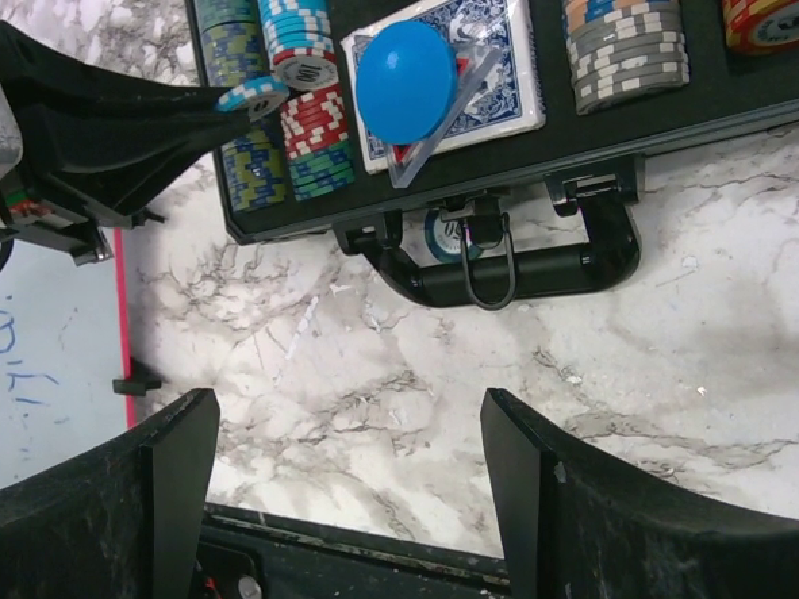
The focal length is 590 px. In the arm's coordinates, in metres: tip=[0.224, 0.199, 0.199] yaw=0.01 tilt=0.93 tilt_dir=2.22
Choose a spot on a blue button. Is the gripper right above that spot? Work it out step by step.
Blue button: pixel (406, 68)
Spot straight below the gripper: (597, 311)
Error right in the picture ≈ -0.059 m
Error up in the picture ≈ 0.109 m
Picture right, in the arm's axes = (cos(yaw), sin(yaw)) = (cos(0.01), sin(0.01)) = (1.000, 0.010)
Picture up, in the arm's axes = (-sin(yaw), cos(yaw)) = (-0.010, 1.000)
Move = error right × picture right + error up × picture up = -0.059 × (1.000, 0.010) + 0.109 × (-0.010, 1.000) = (-0.060, 0.108) m
New position = tip + move = (0.224, 0.199) + (-0.060, 0.108) = (0.164, 0.307) m
Length of the move = √((-0.060)² + 0.108²) = 0.124 m
Lined up (within 0.02 m)? 0.124 ≥ 0.02, so no
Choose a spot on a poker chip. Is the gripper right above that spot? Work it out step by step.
Poker chip: pixel (625, 39)
Spot straight below the gripper: (597, 311)
Error right in the picture ≈ 0.028 m
Error up in the picture ≈ 0.107 m
Picture right, in the arm's axes = (cos(yaw), sin(yaw)) = (cos(0.01), sin(0.01)) = (1.000, 0.010)
Picture up, in the arm's axes = (-sin(yaw), cos(yaw)) = (-0.010, 1.000)
Move = error right × picture right + error up × picture up = 0.028 × (1.000, 0.010) + 0.107 × (-0.010, 1.000) = (0.027, 0.107) m
New position = tip + move = (0.224, 0.199) + (0.027, 0.107) = (0.251, 0.306) m
Length of the move = √(0.027² + 0.107²) = 0.110 m
Lined up (within 0.02 m)? 0.110 ≥ 0.02, so no
